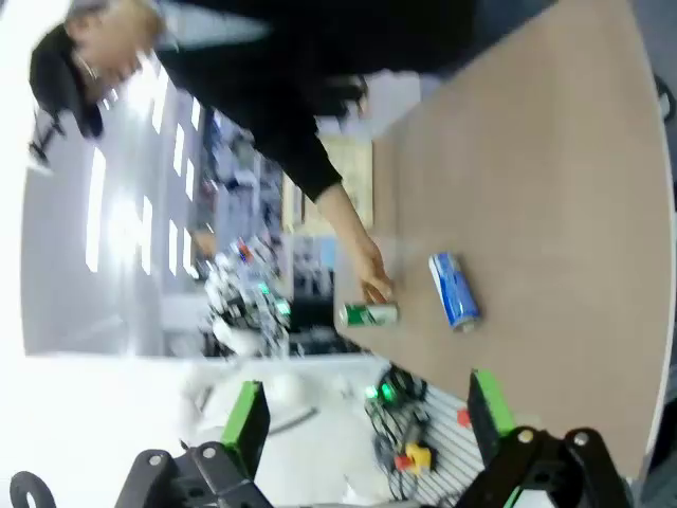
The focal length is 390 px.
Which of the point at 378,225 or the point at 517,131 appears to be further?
the point at 378,225

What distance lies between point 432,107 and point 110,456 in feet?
7.004

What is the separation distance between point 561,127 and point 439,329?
504mm

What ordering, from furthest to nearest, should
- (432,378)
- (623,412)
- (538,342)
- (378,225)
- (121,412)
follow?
(121,412)
(378,225)
(432,378)
(538,342)
(623,412)

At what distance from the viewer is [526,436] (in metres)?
0.089

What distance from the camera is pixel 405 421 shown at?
3.631 ft

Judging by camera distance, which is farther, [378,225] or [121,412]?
[121,412]

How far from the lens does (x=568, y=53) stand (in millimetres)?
377

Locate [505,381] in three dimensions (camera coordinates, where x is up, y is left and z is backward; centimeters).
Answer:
(-18.6, -28.7, -56.3)

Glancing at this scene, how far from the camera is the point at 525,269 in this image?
51.7cm

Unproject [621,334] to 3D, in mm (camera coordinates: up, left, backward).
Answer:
(-78, -337, -346)

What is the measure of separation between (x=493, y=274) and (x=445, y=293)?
9.7 cm

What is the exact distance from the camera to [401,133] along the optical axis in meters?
0.986

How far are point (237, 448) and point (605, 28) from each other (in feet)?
1.767

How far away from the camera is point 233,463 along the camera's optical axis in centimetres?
8.8

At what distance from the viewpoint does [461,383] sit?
70.0cm

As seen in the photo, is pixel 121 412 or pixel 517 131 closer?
pixel 517 131

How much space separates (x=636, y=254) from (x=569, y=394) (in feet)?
0.672

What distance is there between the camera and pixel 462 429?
0.864 m

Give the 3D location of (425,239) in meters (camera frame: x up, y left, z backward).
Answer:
(0.064, -0.226, -0.875)

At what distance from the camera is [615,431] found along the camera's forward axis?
0.337 m

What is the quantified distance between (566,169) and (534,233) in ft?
0.352

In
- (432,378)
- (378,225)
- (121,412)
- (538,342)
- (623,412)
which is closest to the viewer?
(623,412)
